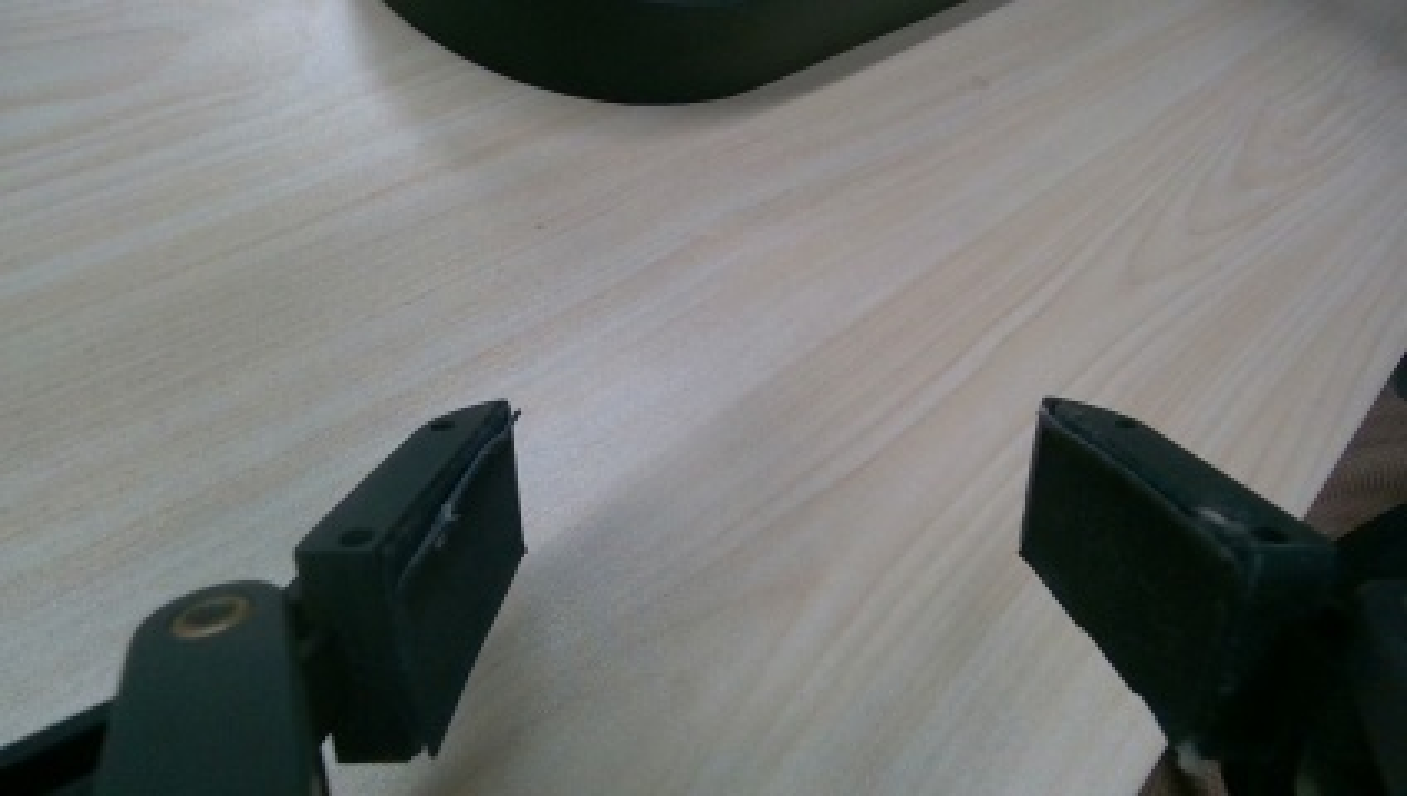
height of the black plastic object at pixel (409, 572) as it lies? It's 50 millimeters tall.
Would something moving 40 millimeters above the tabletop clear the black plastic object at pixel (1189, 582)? nope
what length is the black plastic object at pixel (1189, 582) Best guess, 41 millimeters.
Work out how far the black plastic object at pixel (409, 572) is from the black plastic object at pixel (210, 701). I'd say 22 millimeters.
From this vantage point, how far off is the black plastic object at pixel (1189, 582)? Close to 82 millimeters.
